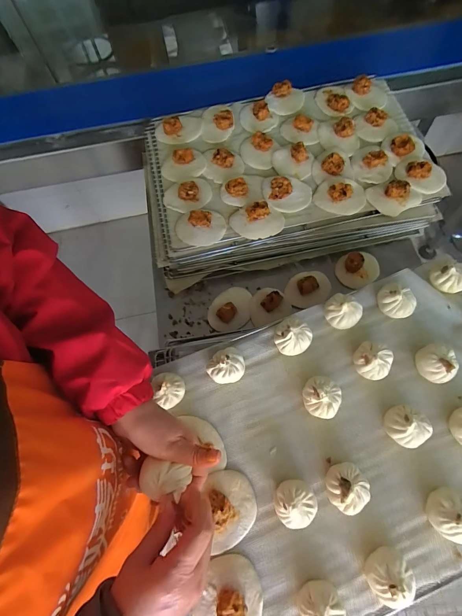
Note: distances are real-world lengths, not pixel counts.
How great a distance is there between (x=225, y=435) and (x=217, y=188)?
51.1cm

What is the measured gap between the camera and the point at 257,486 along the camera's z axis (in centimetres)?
43.6

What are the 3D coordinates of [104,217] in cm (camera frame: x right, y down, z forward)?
(-69.6, -49.7, 170.5)

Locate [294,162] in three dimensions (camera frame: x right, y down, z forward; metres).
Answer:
(0.142, -0.323, 0.689)

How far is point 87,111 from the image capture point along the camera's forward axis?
0.93 m

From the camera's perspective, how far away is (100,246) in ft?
5.59

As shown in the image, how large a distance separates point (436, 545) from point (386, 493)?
0.08 metres

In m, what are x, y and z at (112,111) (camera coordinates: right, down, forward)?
(-0.356, -0.591, 0.932)

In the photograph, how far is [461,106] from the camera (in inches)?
35.04

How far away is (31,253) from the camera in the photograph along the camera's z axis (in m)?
0.32

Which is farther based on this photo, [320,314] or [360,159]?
[360,159]

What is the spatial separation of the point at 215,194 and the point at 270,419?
47.9 centimetres

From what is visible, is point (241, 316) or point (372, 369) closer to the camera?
point (372, 369)

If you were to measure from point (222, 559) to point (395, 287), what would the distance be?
46.1 cm

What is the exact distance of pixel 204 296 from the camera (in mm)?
700

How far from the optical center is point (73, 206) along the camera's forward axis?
162.0 centimetres

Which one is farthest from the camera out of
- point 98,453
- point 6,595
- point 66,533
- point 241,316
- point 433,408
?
point 241,316

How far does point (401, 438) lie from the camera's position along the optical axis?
42.0 centimetres

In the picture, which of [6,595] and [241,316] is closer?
[6,595]

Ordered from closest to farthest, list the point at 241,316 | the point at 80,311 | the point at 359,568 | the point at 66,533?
the point at 66,533 → the point at 80,311 → the point at 359,568 → the point at 241,316

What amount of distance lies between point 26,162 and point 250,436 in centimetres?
95.1

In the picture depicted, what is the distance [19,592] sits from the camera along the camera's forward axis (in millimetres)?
204

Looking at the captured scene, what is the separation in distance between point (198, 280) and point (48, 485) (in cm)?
51.1
